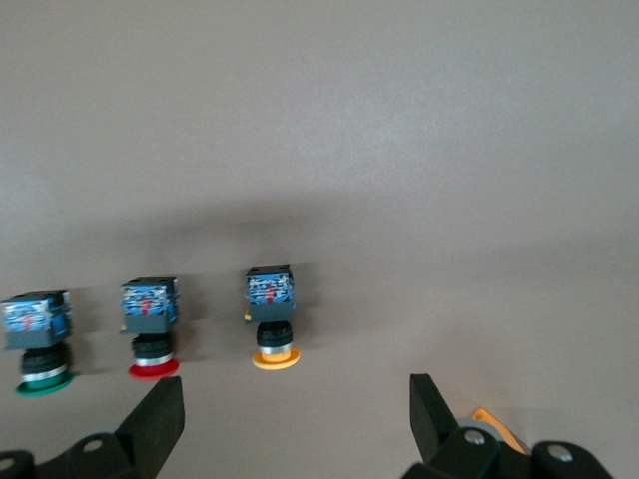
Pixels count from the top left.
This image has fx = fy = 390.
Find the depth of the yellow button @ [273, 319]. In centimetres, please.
30.4 centimetres
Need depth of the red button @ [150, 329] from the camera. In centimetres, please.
30.3 centimetres
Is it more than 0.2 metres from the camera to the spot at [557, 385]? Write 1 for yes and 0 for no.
1
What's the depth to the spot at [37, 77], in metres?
0.293 metres
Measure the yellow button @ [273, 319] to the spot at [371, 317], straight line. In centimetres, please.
8.8 centimetres
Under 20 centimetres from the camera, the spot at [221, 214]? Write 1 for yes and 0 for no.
0
